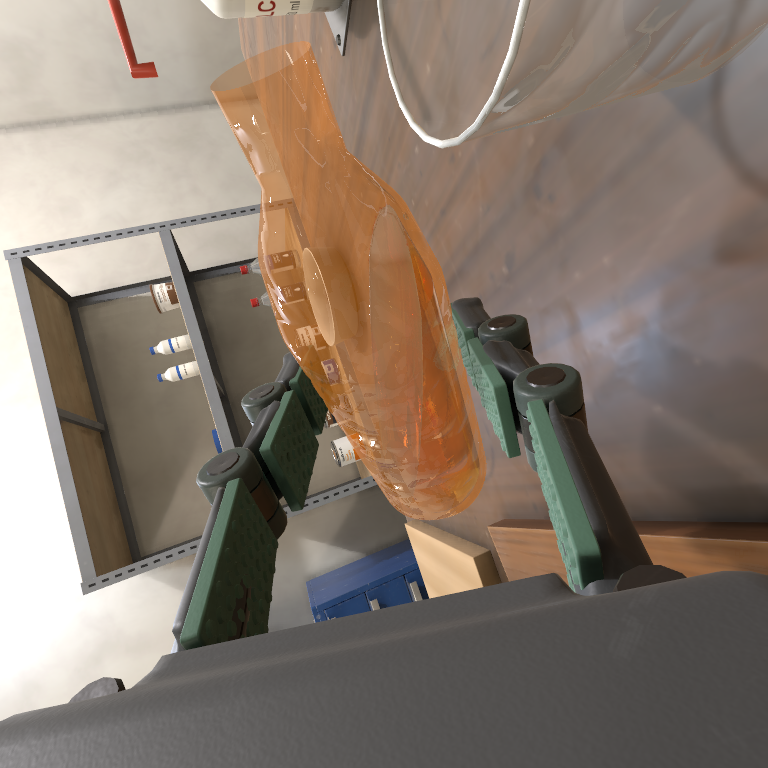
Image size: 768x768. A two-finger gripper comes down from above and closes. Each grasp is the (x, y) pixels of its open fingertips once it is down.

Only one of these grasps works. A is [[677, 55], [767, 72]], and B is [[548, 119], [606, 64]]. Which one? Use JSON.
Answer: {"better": "A", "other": "misses"}

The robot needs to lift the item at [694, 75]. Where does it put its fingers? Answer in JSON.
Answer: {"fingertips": [[704, 19], [737, 108]]}

